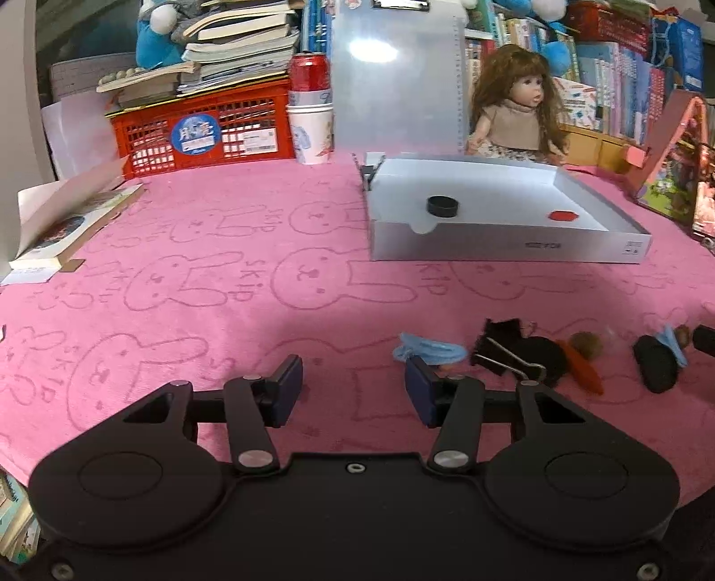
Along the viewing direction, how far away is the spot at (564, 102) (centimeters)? 50.1 cm
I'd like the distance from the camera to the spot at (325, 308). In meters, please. 0.220 m
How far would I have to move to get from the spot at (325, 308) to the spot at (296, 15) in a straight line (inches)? 20.6 in
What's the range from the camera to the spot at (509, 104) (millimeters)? 458 mm
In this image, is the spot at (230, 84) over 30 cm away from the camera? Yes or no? yes
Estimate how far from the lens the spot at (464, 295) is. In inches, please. 9.0 in
